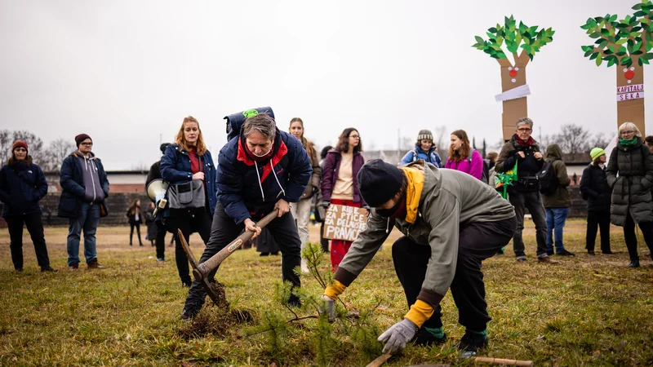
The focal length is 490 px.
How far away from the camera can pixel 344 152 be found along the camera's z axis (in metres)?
7.27

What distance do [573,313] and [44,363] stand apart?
152 inches

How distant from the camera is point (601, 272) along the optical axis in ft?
20.1

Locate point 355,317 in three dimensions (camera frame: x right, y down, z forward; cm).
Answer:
(20, 91, 333)

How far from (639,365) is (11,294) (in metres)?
5.91

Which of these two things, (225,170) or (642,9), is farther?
(642,9)

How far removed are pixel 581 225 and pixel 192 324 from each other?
18.1m

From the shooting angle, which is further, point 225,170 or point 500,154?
point 500,154

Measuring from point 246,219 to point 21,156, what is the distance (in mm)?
5864

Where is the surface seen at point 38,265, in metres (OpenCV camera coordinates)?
(-4.68, 1.33, 7.98)

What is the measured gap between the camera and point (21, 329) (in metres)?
3.91

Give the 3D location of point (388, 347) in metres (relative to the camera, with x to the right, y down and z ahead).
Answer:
(0.33, 0.88, 2.65)

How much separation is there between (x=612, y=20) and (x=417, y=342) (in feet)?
27.9

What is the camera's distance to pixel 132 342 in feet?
11.1

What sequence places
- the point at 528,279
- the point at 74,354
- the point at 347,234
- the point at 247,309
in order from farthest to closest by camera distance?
the point at 347,234 → the point at 528,279 → the point at 247,309 → the point at 74,354

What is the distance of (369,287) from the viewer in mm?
5383

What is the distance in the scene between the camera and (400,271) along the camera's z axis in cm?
332

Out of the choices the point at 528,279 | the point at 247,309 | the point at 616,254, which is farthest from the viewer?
the point at 616,254

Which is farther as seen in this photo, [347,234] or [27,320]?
[347,234]

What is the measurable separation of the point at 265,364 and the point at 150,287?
3.18 meters

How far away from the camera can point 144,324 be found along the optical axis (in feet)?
12.7

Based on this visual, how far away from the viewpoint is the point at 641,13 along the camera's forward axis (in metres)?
8.75

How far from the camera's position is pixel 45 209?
2791 cm
